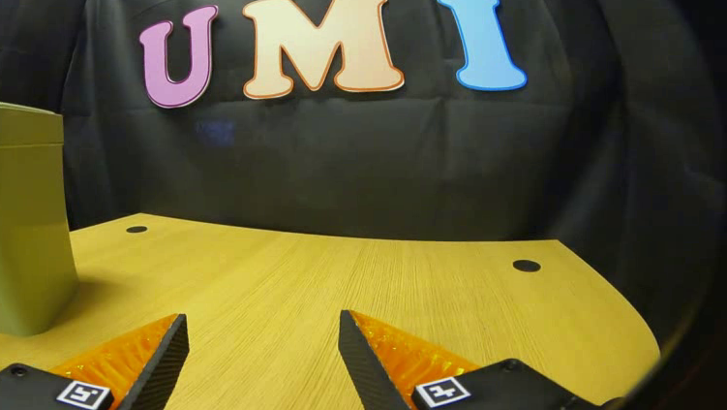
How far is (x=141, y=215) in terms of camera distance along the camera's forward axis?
2.483 ft

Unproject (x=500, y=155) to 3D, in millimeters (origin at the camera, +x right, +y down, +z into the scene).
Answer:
(301, -106, 598)

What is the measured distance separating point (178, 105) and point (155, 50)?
0.231 metres

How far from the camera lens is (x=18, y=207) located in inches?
6.08

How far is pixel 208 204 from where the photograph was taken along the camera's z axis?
2.396 feet

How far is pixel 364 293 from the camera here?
16.95 inches

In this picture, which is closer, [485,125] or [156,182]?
[485,125]

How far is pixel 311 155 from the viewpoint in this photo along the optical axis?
0.655m

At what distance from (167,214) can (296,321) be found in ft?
2.156

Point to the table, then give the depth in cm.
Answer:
(323, 279), 46.8 cm

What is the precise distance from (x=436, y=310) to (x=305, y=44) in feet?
2.058

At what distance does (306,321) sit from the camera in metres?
0.347

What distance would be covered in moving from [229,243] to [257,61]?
477 mm

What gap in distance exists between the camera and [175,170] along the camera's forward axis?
0.719 m

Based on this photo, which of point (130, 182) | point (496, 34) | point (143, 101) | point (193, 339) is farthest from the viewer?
point (130, 182)

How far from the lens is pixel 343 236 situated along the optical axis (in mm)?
699

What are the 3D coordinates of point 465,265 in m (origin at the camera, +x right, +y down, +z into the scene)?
(0.193, 0.123, 0.533)

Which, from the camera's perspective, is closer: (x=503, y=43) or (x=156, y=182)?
(x=503, y=43)
